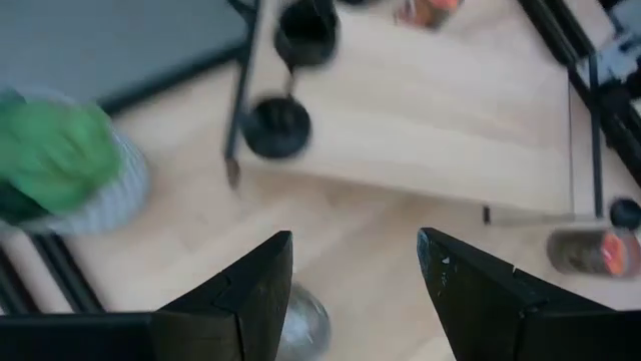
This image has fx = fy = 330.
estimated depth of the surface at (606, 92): 0.588 m
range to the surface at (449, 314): 0.085 m
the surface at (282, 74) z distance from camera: 0.333 m
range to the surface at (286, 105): 0.314 m
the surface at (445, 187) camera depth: 0.357 m
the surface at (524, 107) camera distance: 0.399 m
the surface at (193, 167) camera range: 0.442 m
